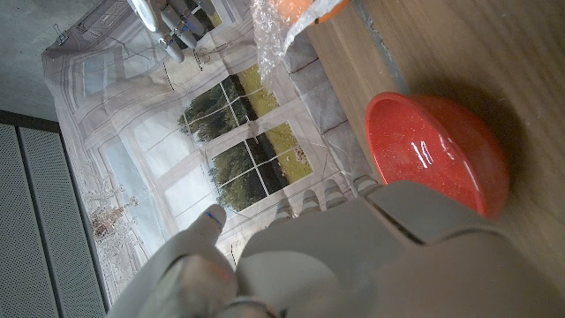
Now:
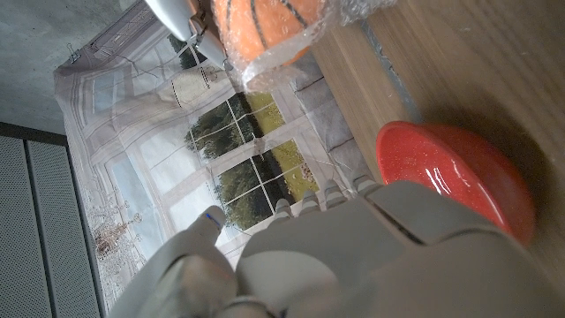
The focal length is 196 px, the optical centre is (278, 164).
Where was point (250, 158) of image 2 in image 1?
[244, 141]
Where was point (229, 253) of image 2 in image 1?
[225, 233]
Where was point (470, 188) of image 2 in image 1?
[454, 161]
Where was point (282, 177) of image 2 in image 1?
[276, 160]
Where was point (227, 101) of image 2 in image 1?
[220, 83]
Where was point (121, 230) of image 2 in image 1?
[117, 213]
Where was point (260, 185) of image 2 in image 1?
[254, 167]
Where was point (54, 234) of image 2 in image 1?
[52, 220]
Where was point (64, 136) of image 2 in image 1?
[57, 122]
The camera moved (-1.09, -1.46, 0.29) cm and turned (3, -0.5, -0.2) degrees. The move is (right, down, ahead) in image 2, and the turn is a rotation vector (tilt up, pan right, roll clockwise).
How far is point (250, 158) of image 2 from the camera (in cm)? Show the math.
In image 1: (244, 141)
Lens distortion: small
Corrected for the turn = (244, 141) rotated by (-3, 0.5, 0.2) degrees = (246, 151)
Disparity in y = 151 - 158 = -7 px, too small to triangulate
Depth by eye ≈ 49.9 cm
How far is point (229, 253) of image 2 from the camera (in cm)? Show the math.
In image 1: (225, 233)
Lens distortion: small, but non-square pixels can throw off triangulation
Depth by eye ≈ 46.9 cm
